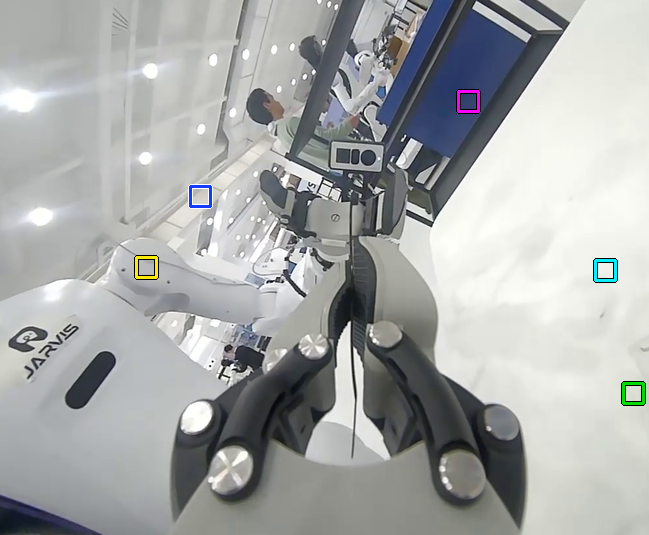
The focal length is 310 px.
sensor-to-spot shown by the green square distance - 7.5 inches
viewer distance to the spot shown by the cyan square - 9.7 inches
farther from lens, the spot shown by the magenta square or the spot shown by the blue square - The spot shown by the blue square
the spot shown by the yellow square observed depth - 21.3 inches
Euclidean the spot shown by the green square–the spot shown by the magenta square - 62.4 inches
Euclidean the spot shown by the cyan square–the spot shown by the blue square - 250.5 inches
